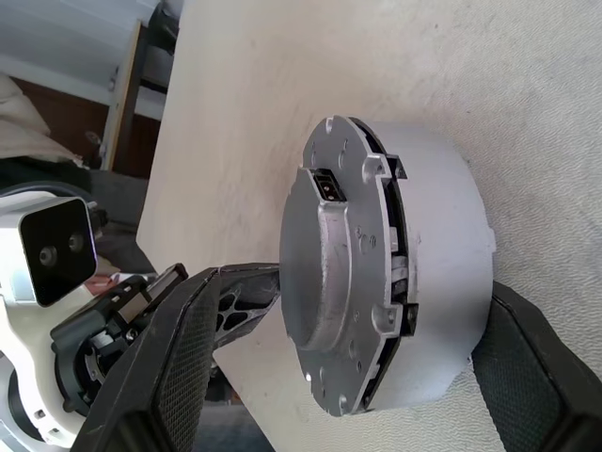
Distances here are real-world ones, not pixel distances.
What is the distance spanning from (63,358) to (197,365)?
9.5 cm

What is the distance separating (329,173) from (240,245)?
7.13 inches

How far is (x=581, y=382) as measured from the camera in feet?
0.20

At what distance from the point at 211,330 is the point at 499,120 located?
0.343ft

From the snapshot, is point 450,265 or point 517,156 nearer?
point 450,265

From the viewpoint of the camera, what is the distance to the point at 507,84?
0.373ft

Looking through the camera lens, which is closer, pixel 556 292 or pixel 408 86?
pixel 556 292

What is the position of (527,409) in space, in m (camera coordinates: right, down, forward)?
(0.043, 0.034, 0.068)

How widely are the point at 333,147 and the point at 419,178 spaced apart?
0.093 ft

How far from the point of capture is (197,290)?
8.6 centimetres

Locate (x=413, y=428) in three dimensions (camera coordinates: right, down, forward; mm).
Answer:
(39, 70, 125)

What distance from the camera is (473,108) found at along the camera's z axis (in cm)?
12.3

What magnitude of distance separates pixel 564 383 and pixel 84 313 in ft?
0.50

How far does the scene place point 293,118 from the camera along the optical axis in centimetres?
23.5

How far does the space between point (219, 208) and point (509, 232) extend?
0.822 feet

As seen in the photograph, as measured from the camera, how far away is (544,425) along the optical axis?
6.3 centimetres

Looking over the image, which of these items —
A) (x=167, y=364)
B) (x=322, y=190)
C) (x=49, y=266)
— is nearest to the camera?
(x=167, y=364)

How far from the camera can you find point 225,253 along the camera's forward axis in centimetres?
29.3

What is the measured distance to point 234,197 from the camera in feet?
0.97

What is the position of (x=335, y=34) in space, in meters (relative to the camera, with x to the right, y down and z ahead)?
(0.022, -0.108, 0.209)

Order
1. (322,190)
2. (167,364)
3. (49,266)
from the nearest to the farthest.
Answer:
(167,364) → (322,190) → (49,266)

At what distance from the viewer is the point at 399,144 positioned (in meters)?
0.09

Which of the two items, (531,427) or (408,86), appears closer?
(531,427)
